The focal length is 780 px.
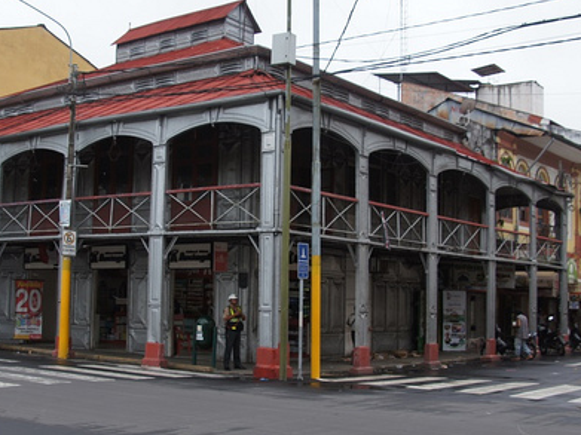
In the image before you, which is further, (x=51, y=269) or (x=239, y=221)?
(x=51, y=269)

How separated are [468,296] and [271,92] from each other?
1456cm

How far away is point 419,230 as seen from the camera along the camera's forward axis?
2252cm

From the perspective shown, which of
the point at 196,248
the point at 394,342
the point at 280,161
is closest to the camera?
the point at 280,161

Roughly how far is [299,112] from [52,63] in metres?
23.1

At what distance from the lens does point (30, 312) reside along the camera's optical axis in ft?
79.7

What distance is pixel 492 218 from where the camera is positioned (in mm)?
24334

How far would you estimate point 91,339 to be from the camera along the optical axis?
2286 centimetres

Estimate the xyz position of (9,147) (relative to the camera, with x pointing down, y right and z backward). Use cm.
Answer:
(-203, -816, -2231)

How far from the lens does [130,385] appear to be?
14.2 meters

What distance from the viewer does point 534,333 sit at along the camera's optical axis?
86.4ft

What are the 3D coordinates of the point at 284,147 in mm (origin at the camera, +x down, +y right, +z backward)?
(-1562, -137, -17447)

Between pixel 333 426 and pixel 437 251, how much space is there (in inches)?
488

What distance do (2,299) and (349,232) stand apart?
13.1m

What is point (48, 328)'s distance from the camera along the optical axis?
26238mm

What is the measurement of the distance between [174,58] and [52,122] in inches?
174

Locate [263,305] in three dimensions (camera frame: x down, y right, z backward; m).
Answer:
(1.91, -0.58, -16.91)

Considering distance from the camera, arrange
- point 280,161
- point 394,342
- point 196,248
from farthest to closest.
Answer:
point 394,342 > point 196,248 > point 280,161

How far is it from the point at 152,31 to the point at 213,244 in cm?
1083

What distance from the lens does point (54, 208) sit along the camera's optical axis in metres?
23.1

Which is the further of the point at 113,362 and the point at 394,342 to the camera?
the point at 394,342

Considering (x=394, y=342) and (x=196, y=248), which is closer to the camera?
(x=196, y=248)

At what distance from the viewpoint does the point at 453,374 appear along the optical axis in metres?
19.3
